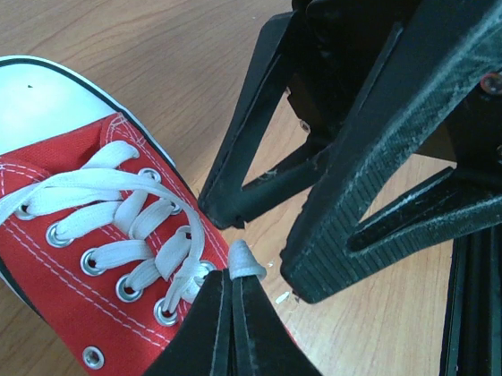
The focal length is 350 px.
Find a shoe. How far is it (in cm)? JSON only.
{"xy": [73, 206], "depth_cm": 13.1}
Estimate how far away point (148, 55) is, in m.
0.247
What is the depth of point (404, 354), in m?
0.217
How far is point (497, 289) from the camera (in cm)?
28.0
